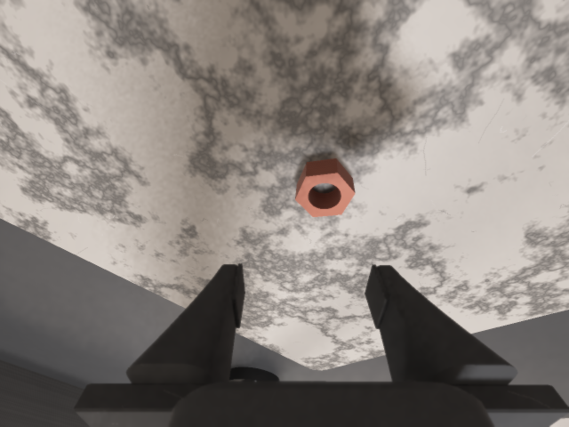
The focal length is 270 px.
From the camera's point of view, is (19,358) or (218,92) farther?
(19,358)

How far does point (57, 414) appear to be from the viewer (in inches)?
22.14

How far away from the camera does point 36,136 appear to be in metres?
0.18

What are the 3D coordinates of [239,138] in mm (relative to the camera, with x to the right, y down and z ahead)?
(-27, -46, 163)

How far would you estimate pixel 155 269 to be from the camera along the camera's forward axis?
0.27 meters

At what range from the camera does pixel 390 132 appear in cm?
15.2

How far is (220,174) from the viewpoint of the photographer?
18.2cm

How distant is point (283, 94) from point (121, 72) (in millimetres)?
88

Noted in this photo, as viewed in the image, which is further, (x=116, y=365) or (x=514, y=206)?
(x=116, y=365)

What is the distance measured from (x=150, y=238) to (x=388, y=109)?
0.692 ft

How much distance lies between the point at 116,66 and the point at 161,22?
0.04 metres

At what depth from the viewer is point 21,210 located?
226mm

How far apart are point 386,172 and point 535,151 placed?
3.15 inches

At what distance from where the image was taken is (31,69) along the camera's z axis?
0.486ft

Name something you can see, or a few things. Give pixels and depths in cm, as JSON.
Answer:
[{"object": "nut", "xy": [329, 199], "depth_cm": 17.7}]

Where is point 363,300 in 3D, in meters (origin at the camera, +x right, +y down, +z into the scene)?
(0.078, 0.086, 0.265)

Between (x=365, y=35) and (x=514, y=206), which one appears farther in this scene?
(x=514, y=206)

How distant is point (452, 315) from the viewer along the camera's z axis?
10.54 inches
